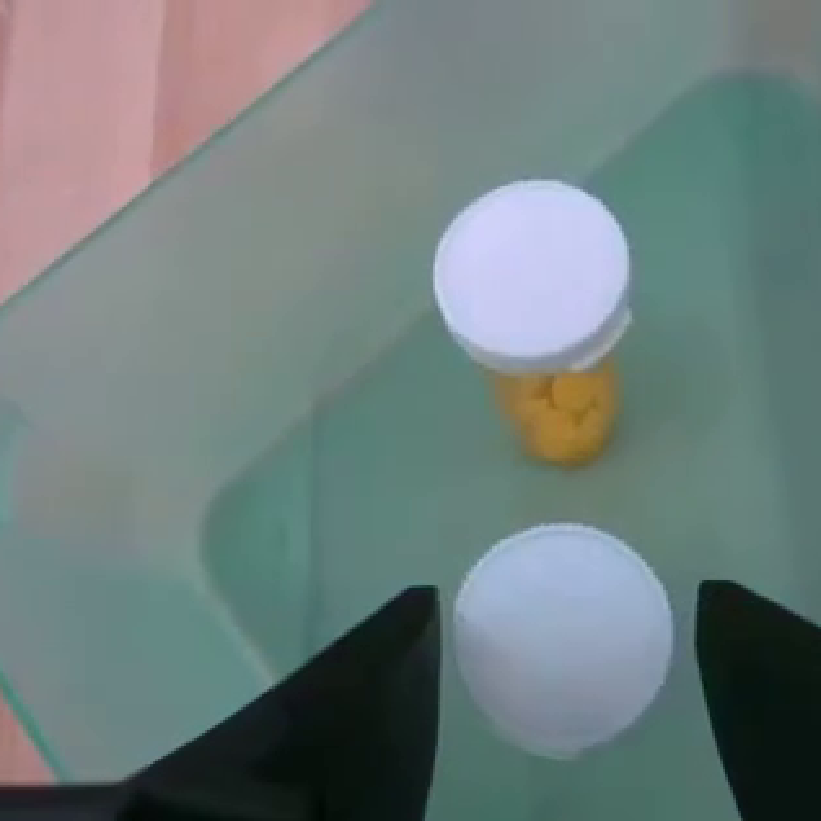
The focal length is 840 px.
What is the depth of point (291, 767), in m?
0.061
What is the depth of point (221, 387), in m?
0.187
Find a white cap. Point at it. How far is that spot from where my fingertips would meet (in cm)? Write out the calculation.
Where the fingertips would meet: pixel (565, 621), depth: about 11.0 cm
White cap: pixel (534, 247), depth: about 11.1 cm
Forward = object depth - fingertip depth = 11.1 - 11.0 = 0.1 cm
Right of the fingertips: about -0.4 cm
Down from the fingertips: about -4.9 cm
Straight-line distance = sqrt(forward^2 + right^2 + down^2) = sqrt(0.1^2 + (-0.4)^2 + (-4.9)^2) = 4.9 cm
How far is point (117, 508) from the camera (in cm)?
18.3
